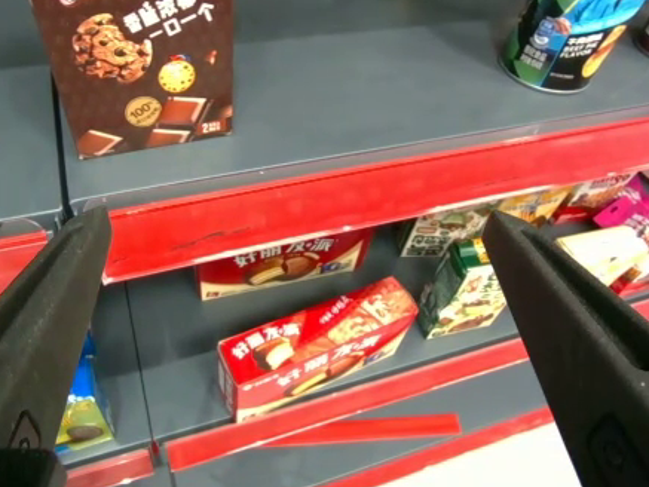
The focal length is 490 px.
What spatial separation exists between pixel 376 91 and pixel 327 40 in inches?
2.72

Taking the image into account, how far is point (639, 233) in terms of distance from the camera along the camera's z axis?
0.807 metres

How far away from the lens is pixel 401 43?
0.398m

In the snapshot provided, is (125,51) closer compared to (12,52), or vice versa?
(125,51)

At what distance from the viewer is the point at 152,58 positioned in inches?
9.52

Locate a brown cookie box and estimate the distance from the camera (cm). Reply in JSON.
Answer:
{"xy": [126, 55], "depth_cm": 23.4}

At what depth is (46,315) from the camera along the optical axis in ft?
0.266

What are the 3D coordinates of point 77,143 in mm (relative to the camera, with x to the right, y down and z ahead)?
(-138, -56, 257)

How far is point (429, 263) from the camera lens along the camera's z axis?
844 mm

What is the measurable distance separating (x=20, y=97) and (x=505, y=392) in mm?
1086

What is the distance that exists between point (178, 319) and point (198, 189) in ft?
1.458

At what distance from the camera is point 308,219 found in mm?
313

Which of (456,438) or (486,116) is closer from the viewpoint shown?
(486,116)

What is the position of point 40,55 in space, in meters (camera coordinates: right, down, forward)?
(-0.200, -0.133, 0.321)

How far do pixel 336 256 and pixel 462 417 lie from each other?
55.2 cm

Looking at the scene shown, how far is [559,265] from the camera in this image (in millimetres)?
106

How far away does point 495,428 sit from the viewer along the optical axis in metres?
1.076

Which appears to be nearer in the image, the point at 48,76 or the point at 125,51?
the point at 125,51
